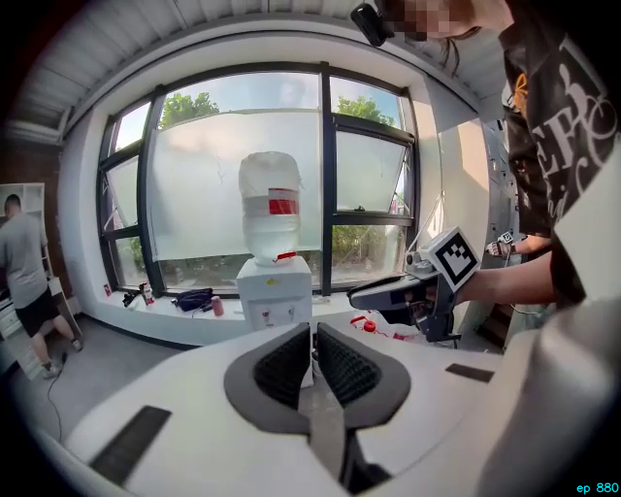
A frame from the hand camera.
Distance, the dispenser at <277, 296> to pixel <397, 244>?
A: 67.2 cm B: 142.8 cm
B
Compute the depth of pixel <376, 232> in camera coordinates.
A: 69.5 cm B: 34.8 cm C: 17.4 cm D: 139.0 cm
D
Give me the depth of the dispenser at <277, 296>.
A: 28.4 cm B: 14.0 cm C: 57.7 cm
C
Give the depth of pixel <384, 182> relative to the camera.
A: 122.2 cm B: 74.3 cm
A
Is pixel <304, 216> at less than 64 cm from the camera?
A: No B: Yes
A
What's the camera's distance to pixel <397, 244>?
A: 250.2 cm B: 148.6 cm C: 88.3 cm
B
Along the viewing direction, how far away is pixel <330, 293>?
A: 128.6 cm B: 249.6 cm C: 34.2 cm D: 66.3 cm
A
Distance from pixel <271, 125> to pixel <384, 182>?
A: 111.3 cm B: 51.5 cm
A
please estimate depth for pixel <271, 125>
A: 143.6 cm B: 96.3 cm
B
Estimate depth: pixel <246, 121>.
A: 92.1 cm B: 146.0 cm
A
